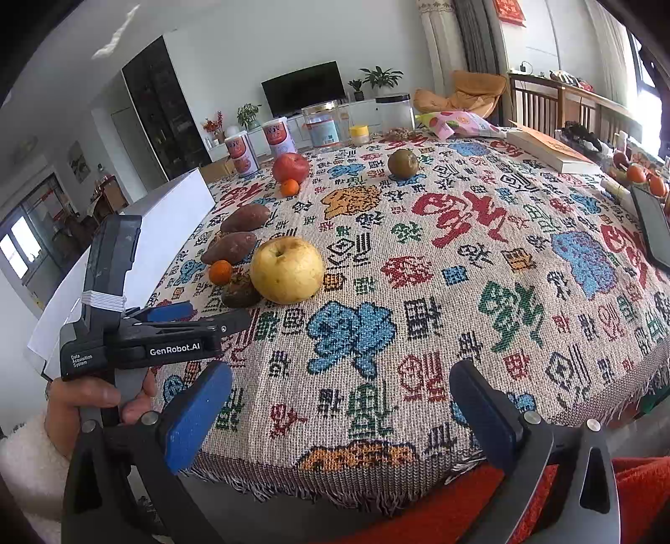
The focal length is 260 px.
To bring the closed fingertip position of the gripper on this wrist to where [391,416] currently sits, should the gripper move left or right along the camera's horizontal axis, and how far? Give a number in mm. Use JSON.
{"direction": "right", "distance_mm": 34}

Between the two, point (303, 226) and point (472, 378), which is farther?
point (303, 226)

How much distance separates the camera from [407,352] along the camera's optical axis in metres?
0.181

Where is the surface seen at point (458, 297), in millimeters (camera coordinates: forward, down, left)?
(202, 8, -101)

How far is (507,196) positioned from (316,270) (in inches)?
11.29

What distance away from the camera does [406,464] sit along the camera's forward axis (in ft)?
0.418

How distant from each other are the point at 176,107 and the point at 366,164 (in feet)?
10.953

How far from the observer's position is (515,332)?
6.50 inches

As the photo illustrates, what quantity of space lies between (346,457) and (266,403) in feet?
0.243

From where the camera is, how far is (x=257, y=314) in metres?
0.246

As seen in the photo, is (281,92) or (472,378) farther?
(281,92)

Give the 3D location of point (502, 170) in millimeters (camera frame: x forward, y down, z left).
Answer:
(346, -204, -284)

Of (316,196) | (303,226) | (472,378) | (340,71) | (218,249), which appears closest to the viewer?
(472,378)

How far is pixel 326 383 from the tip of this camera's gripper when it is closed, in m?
0.061

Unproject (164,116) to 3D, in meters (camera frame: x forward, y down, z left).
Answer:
(2.189, -2.201, 2.232)

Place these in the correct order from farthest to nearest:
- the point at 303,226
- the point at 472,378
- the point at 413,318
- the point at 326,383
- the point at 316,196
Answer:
the point at 316,196
the point at 303,226
the point at 413,318
the point at 326,383
the point at 472,378

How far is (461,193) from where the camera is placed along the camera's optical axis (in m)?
0.315

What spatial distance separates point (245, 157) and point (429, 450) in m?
0.697

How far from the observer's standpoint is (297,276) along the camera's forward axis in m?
0.215

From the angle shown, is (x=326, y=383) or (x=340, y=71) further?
(x=340, y=71)

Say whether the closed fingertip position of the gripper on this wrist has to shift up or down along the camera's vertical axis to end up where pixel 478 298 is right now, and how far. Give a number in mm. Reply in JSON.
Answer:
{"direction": "up", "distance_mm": 28}

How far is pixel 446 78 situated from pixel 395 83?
1.864 ft

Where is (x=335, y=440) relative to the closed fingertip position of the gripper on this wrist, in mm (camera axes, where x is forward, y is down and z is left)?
(19, 64, 3)

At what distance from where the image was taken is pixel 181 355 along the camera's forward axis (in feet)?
0.462

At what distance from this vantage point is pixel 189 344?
0.146m

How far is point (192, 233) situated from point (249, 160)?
274 millimetres

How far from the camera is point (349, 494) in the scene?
0.132 meters
